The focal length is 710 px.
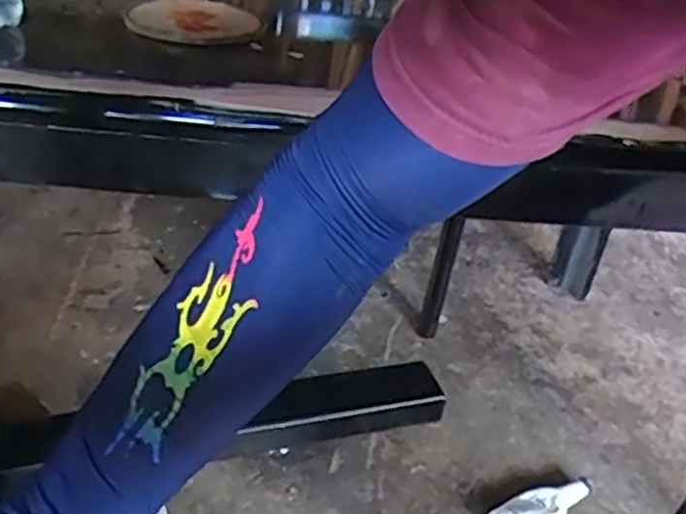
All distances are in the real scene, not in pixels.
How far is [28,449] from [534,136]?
42.1 cm

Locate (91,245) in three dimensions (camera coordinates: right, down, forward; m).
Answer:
(-0.597, -0.028, 1.638)

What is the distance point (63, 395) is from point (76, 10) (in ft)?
2.77

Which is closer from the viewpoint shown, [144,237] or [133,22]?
[133,22]

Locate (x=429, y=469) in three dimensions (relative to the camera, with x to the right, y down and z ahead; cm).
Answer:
(14.6, 36.1, 123.8)

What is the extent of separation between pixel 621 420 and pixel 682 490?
164 mm

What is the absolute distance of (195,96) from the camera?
58.5 cm

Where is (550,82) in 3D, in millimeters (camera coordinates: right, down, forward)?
(80, -68, 277)

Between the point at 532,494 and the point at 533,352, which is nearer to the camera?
the point at 532,494

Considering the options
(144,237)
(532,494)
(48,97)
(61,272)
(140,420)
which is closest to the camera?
(140,420)

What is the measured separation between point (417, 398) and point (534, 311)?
114.5 cm

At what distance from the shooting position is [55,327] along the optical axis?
1399 millimetres

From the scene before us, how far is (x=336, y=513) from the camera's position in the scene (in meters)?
1.14

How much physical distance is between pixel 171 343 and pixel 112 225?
1453mm

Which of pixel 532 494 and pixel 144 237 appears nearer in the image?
pixel 532 494

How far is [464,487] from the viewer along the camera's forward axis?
1219mm

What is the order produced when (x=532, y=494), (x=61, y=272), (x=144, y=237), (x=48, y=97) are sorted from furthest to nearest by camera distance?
(x=144, y=237) > (x=61, y=272) > (x=532, y=494) > (x=48, y=97)

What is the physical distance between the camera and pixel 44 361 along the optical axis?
1.35 meters

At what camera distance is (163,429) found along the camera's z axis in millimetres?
332

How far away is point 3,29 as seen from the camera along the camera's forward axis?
667 mm

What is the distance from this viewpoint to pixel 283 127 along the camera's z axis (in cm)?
59.1

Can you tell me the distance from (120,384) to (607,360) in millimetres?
1410

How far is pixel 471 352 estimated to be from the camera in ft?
5.04
